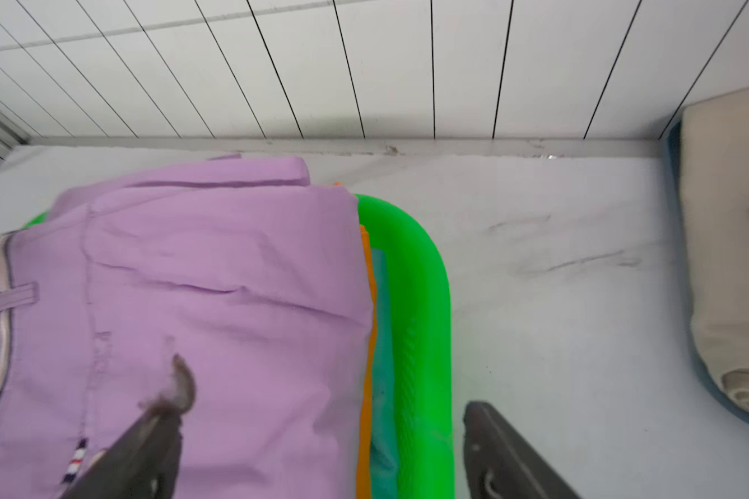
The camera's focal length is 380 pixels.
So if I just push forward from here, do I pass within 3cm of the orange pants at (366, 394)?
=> no
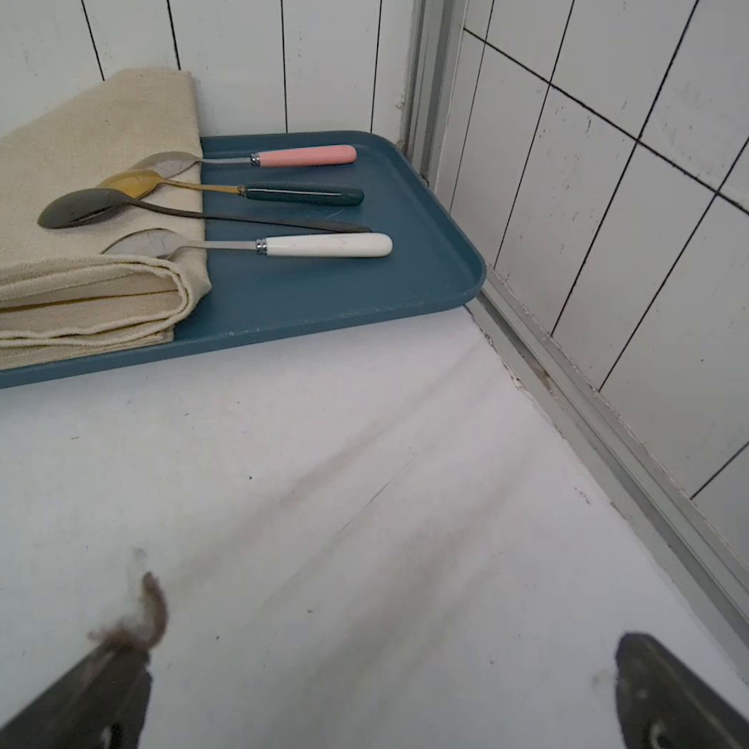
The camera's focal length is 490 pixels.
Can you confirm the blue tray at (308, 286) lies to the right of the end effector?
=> no
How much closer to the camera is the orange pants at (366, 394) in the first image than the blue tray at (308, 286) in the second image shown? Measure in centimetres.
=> 10.6
